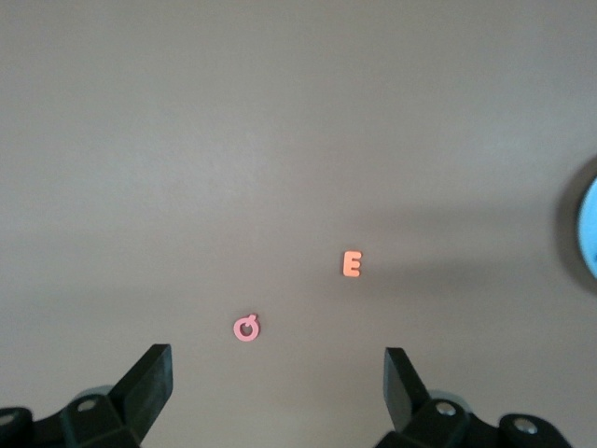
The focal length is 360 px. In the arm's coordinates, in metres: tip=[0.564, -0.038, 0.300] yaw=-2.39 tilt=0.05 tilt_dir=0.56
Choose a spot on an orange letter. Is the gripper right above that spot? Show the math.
Orange letter: pixel (351, 256)
Where the gripper would land: (305, 257)
Error right in the image ≈ 0.057 m
Error up in the image ≈ 0.003 m
Image right, in the arm's axes = (cos(yaw), sin(yaw)) = (cos(-2.39), sin(-2.39)) = (-0.731, -0.683)
Image up, in the arm's axes = (-sin(yaw), cos(yaw)) = (0.683, -0.731)
Move = error right × image right + error up × image up = 0.057 × (-0.731, -0.683) + 0.003 × (0.683, -0.731) = (-0.040, -0.041) m
Goal = tip + move = (0.564, -0.038) + (-0.040, -0.041) = (0.524, -0.079) m
Length of the move = √((-0.040)² + (-0.041)²) = 0.057 m
Lined up (within 0.02 m)? 0.057 ≥ 0.02, so no
